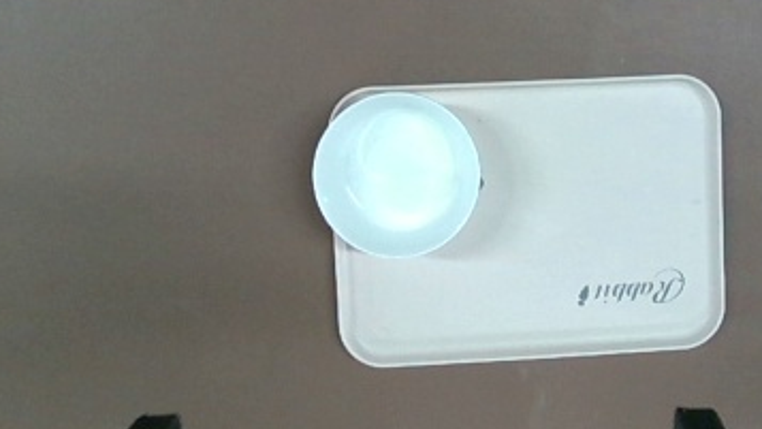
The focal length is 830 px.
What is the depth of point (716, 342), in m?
0.669
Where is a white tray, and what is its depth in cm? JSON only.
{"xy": [590, 252], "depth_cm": 65.7}
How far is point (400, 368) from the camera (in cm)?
65.7
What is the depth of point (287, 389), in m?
0.652
